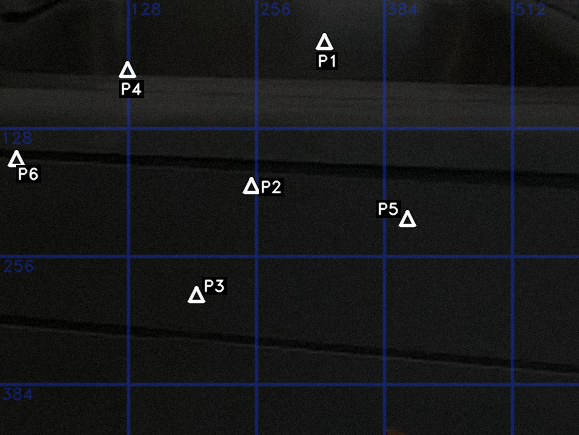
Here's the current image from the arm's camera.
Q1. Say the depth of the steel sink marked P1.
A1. approximately 768mm

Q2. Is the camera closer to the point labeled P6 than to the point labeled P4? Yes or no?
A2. yes

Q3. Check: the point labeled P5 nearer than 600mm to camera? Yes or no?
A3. yes

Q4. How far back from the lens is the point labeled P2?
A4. approximately 391mm

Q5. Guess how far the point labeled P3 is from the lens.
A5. approximately 434mm

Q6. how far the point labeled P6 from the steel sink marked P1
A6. approximately 498mm

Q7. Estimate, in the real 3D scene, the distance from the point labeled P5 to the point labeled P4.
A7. approximately 504mm

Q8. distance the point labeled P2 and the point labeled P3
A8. approximately 107mm

